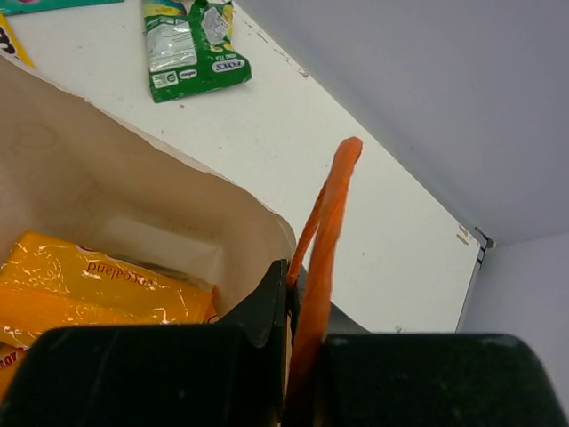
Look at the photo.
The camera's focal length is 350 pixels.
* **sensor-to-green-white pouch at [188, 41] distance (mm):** 424
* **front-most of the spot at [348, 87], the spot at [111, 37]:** spot at [111, 37]
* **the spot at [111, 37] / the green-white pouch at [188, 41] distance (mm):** 98
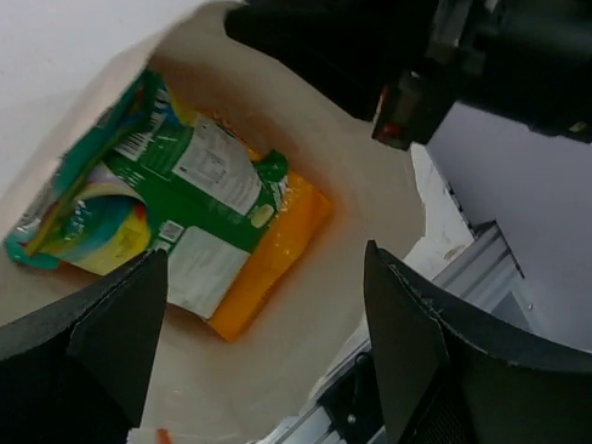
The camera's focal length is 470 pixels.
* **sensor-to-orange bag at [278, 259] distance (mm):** 339
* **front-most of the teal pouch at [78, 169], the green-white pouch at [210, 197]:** teal pouch
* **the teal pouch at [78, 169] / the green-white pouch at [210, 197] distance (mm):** 80
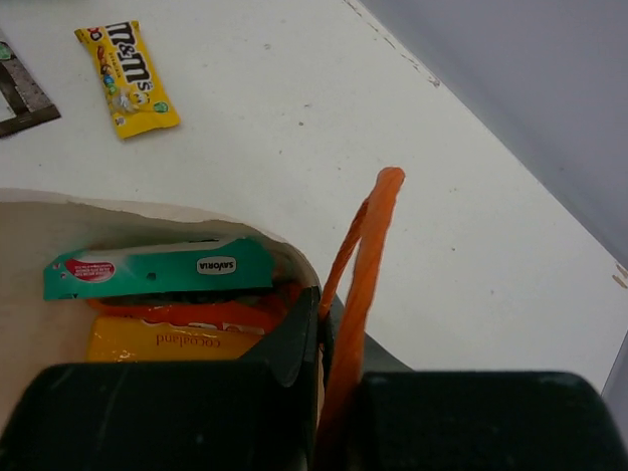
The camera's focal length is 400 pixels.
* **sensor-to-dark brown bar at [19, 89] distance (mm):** 390
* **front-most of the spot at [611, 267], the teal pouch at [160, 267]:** teal pouch at [160, 267]
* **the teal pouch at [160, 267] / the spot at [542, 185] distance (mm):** 543
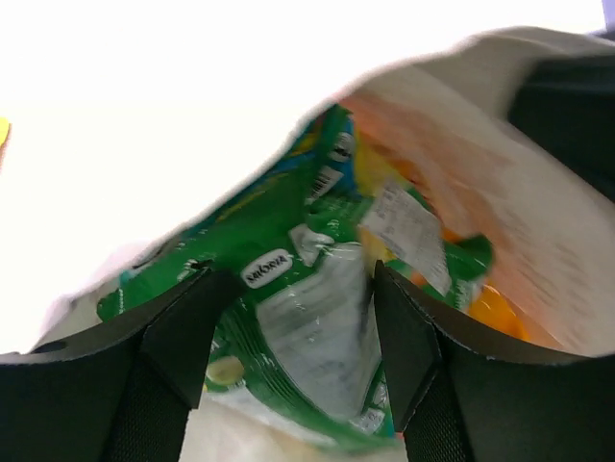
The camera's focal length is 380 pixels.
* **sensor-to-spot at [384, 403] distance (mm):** 156
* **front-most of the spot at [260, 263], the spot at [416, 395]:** spot at [416, 395]
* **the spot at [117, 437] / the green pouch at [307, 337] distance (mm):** 75
